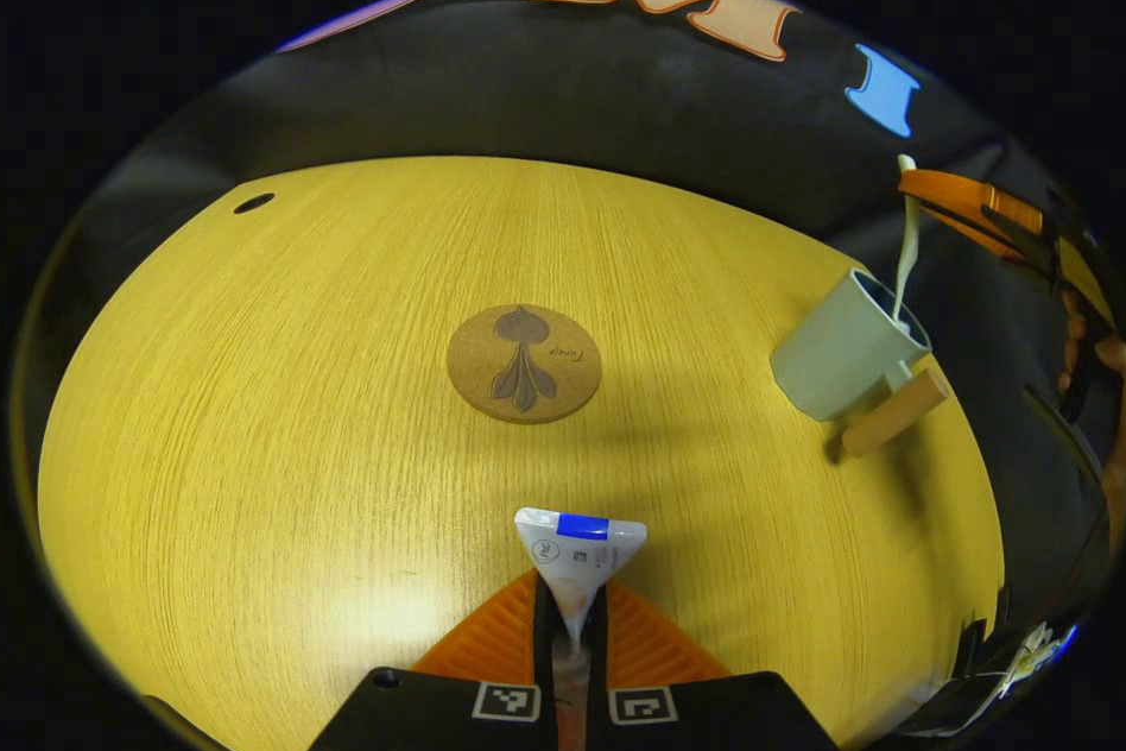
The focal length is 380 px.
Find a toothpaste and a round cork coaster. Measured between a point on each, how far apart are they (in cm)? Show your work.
Toothpaste: pixel (580, 548), depth ≈ 12.1 cm
Round cork coaster: pixel (522, 355), depth ≈ 20.1 cm
Difference in the image plane ≈ 9.6 cm
Depth difference = 20.1 - 12.1 = 8.0 cm
Total distance = √(difference in the image plane² + depth difference²) = √(9.6² + 8.0²) = 12.5 cm
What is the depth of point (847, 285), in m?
0.171
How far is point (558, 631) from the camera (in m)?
0.112
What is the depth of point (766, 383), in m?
0.236
